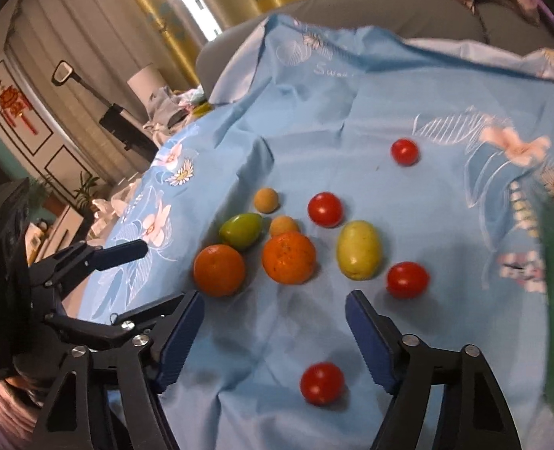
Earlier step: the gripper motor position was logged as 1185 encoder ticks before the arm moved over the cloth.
**which of the spot at [324, 330] and the cherry tomato at [322, 382] does the camera see from farther away**
The spot at [324, 330]

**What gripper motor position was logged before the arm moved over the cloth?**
1185 encoder ticks

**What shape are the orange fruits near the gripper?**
They are round, like small balls.

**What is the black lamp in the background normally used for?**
Giving light

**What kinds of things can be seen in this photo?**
Small fruits or tomatoes, a patterned cloth, a lamp, black gripper parts

